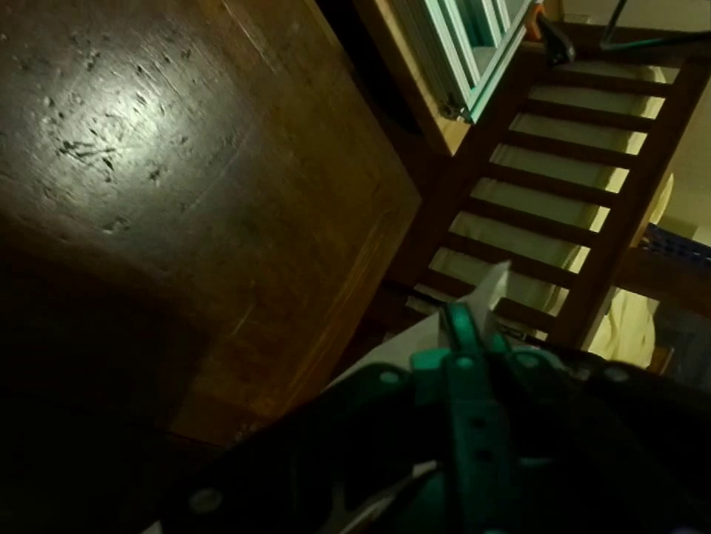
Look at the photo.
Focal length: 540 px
> Give the depth of point (54,178) relative to the camera. No need to be exact.
~12 in.
> Give the depth of the wooden railing at pixel (559,192) relative to the camera. No need to be exact.
~46 in.
> Give the depth of point (147,371) relative to the camera. No need to be exact.
~16 in.
> Give the depth of point (512,322) relative to the camera. No need to be exact.
~42 in.
> Give the depth of point (658,116) relative to the camera. No need to be exact.
~46 in.
